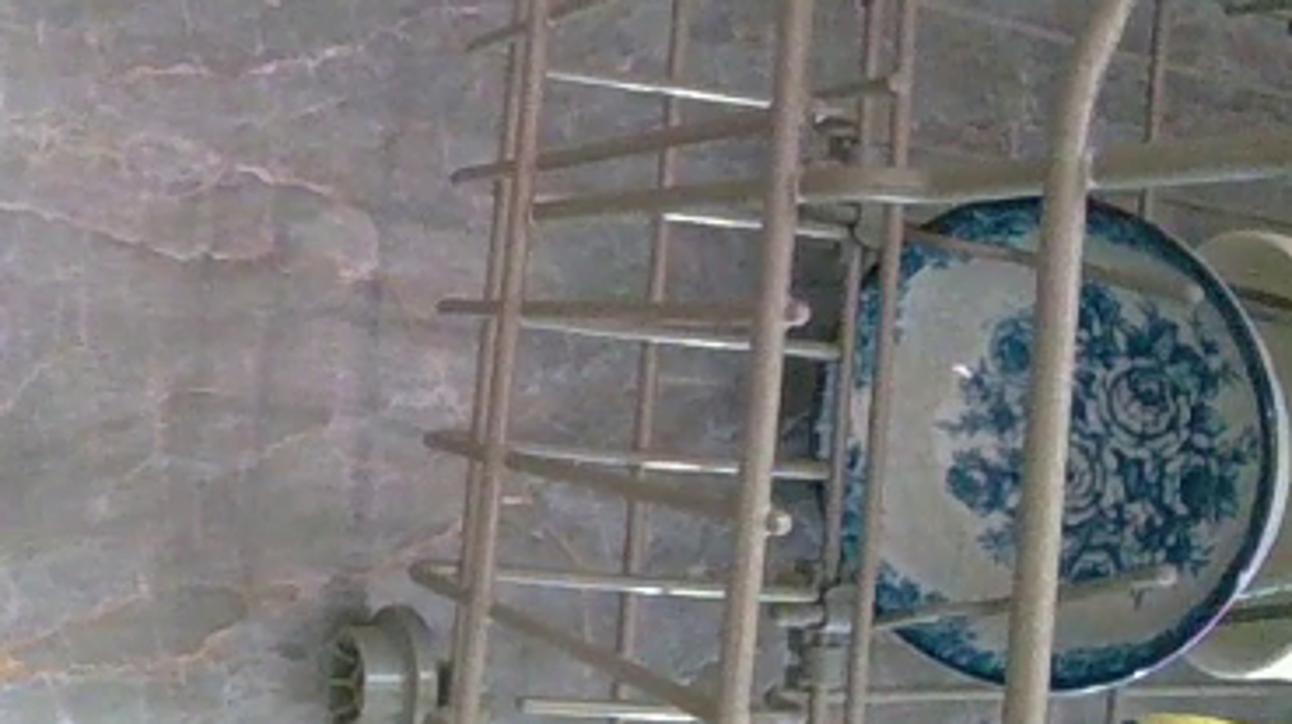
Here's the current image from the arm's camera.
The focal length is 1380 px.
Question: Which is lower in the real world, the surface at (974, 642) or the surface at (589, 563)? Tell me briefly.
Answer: The surface at (589, 563) is lower.

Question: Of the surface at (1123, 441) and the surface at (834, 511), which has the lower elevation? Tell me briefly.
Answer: It's the surface at (834, 511).

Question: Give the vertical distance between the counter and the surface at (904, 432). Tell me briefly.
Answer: Its height is 2.2 centimetres.

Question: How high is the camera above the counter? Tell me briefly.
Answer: It's 31.8 centimetres up.

